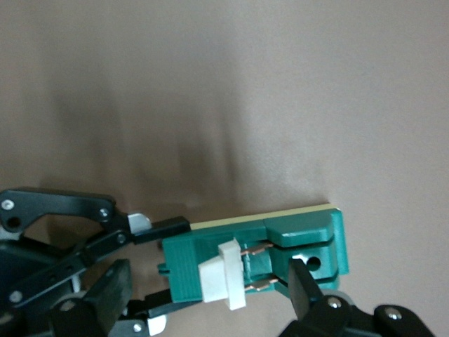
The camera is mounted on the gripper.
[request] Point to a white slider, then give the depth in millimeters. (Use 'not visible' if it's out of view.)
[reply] (221,275), 156 millimeters
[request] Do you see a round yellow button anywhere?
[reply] No
